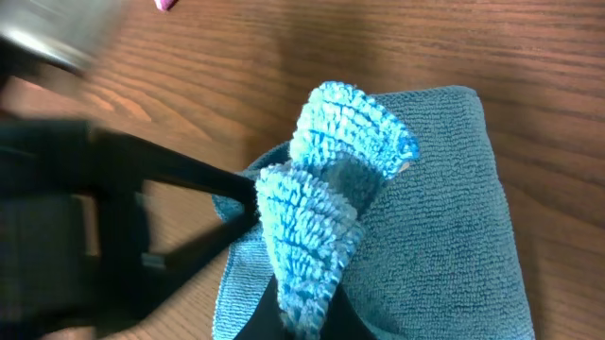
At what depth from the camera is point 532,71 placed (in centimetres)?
15.7

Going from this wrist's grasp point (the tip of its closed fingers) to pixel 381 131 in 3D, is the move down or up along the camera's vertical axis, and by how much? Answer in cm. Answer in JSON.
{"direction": "up", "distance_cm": 4.6}

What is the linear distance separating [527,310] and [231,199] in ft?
0.460

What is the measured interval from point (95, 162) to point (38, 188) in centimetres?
2.0

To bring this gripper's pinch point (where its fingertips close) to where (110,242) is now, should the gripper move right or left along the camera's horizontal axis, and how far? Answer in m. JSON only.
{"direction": "left", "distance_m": 0.058}

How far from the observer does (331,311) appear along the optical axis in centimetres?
6.6

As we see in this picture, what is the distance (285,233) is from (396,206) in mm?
86

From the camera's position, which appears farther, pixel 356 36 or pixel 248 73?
pixel 248 73

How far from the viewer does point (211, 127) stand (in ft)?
0.803

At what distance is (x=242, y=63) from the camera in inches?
9.59

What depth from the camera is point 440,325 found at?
13.7 cm

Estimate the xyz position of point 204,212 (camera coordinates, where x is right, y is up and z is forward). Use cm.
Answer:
(-7.2, -3.3, 23.1)

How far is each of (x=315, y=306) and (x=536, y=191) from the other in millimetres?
139

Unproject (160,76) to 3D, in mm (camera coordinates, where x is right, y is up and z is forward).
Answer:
(-130, 86, 284)

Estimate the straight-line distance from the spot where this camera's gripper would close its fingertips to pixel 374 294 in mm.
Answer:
68

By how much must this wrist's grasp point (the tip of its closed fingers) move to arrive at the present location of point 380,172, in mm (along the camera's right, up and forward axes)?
(24, 34, -4)

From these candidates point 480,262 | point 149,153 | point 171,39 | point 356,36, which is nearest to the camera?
point 149,153

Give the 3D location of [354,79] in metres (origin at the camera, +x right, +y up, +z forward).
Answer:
(0.036, 0.058, 0.199)

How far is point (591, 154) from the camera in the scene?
141 mm

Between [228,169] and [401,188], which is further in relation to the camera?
[228,169]

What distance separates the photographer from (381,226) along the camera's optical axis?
0.491 feet

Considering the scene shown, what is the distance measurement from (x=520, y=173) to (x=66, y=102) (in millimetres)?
432

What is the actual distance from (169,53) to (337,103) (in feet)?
0.826

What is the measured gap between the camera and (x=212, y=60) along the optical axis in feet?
0.850

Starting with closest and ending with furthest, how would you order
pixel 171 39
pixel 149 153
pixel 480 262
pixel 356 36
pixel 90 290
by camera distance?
1. pixel 90 290
2. pixel 149 153
3. pixel 480 262
4. pixel 356 36
5. pixel 171 39

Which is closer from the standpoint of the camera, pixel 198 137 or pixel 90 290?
pixel 90 290

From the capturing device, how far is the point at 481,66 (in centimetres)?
16.8
